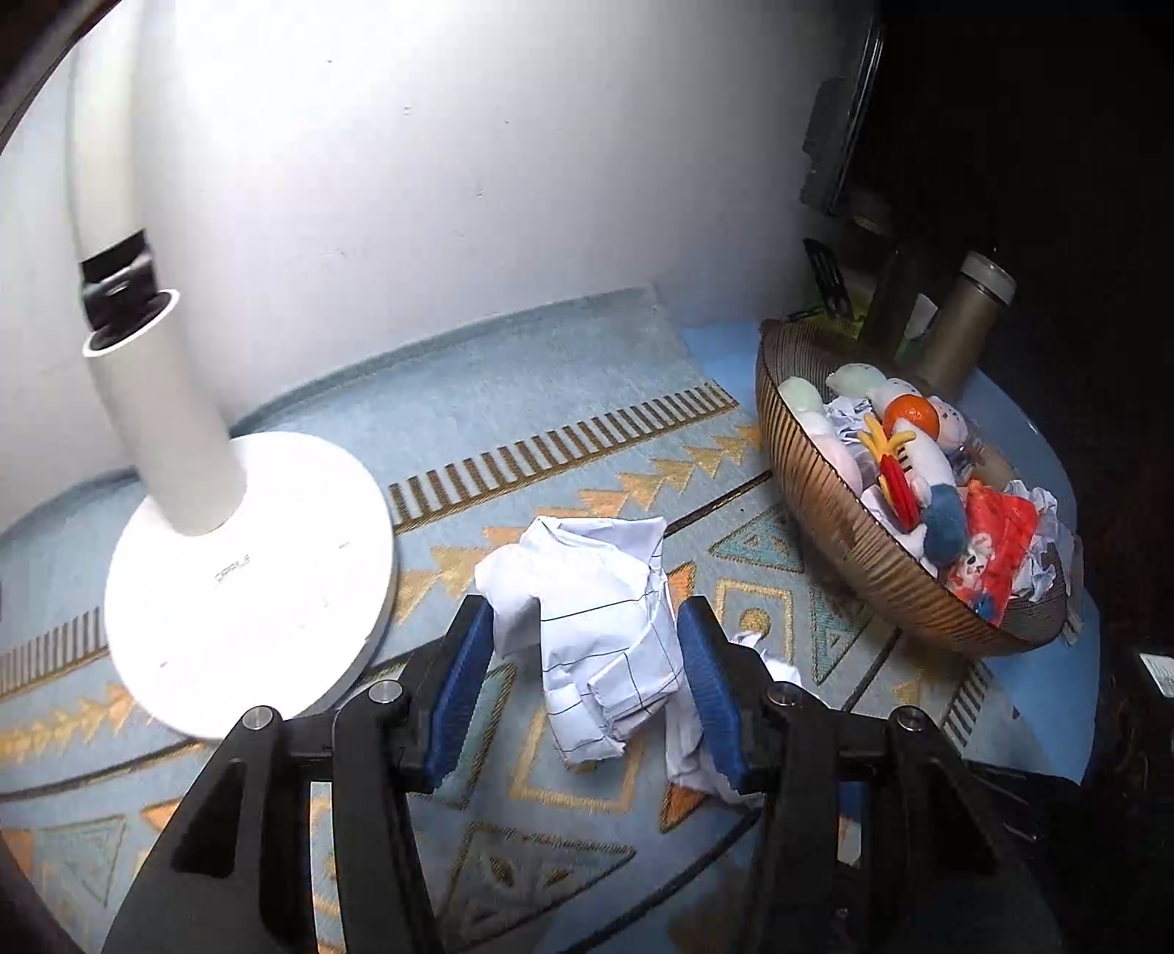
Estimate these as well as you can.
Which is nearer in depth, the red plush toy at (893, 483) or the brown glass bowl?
The brown glass bowl is closer.
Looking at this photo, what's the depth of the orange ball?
20.8 centimetres or so.
